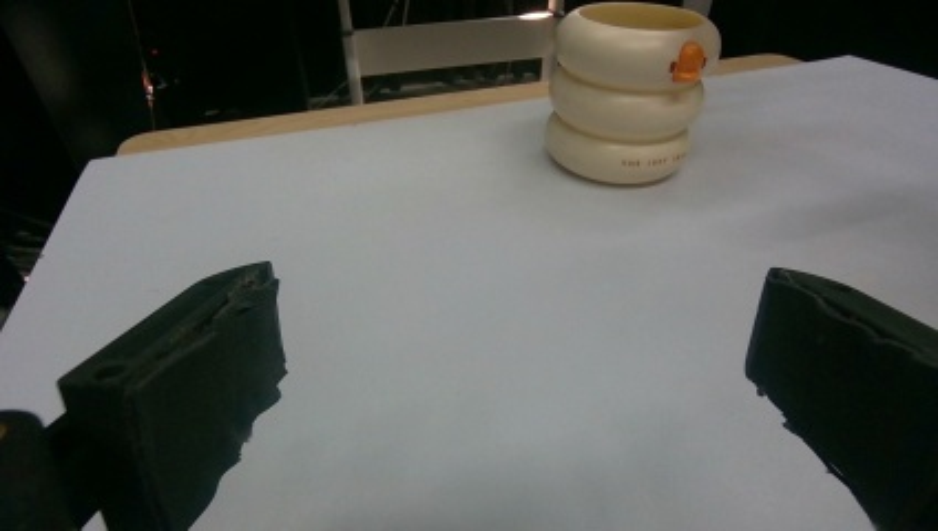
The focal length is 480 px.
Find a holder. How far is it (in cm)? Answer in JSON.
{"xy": [624, 105], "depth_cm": 29.4}
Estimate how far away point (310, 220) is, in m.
0.300
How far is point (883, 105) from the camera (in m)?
0.451
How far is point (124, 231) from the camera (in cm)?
28.9
